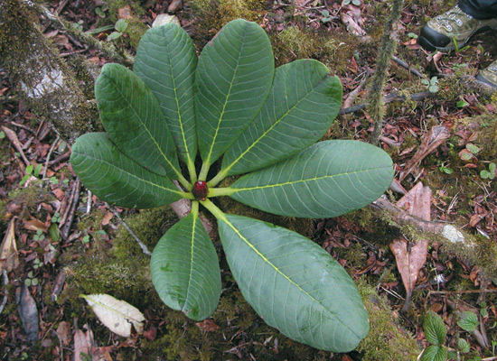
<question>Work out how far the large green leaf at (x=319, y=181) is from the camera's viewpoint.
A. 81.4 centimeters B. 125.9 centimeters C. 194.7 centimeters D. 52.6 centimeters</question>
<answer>A.</answer>
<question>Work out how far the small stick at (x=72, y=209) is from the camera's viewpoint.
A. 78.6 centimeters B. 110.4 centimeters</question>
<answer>B.</answer>
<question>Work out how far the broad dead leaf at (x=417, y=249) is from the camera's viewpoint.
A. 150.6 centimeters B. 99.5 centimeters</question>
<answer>B.</answer>
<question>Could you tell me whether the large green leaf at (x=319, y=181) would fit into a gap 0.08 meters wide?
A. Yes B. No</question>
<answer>B.</answer>
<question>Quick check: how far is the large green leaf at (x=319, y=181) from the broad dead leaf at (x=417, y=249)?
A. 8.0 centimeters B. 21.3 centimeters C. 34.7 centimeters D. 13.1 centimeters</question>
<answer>C.</answer>
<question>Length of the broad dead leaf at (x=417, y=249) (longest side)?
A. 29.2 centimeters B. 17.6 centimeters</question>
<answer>A.</answer>
